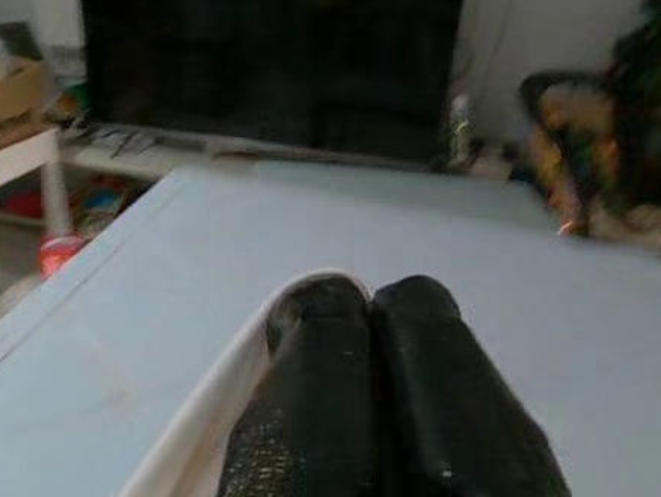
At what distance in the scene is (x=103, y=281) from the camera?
0.531 m

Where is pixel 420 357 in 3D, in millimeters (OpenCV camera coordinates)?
(10, 13, 73)

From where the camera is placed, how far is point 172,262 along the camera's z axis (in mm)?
575

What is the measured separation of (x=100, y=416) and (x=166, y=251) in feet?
0.745

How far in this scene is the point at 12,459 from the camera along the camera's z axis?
13.97 inches

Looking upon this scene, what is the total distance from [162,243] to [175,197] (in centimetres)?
13.5

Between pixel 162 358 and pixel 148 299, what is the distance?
0.081 metres

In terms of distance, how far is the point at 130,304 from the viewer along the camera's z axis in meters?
0.505

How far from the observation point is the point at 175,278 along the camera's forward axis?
547 mm

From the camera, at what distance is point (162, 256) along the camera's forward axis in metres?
0.582

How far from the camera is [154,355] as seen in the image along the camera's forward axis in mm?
449

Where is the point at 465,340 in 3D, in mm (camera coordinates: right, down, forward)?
(17, 12, 78)

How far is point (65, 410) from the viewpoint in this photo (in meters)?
0.393

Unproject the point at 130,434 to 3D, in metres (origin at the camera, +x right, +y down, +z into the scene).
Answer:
(-0.127, 0.117, 0.380)

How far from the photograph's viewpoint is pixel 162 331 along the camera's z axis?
476 millimetres
